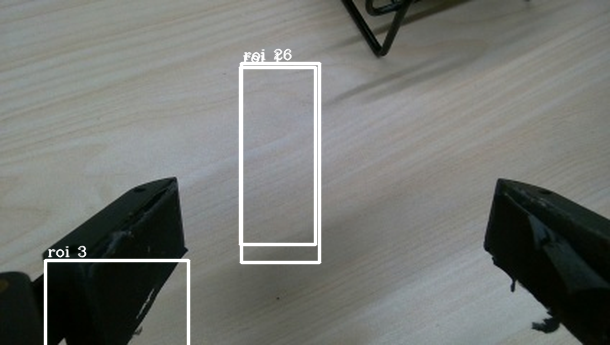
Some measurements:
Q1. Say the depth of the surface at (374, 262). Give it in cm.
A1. 13.8 centimeters.

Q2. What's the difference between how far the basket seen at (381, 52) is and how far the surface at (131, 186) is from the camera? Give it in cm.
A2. 2.7 centimeters.

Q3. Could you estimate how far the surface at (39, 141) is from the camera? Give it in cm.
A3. 14.5 centimeters.

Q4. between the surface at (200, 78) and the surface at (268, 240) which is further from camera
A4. The surface at (200, 78).

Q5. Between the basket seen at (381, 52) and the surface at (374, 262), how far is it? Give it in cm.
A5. 11.0 centimeters.

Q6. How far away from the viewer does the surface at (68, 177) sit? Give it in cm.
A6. 14.1 centimeters.

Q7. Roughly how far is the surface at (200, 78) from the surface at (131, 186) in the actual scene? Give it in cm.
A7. 6.3 centimeters.

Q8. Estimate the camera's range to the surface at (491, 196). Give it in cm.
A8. 15.1 centimeters.

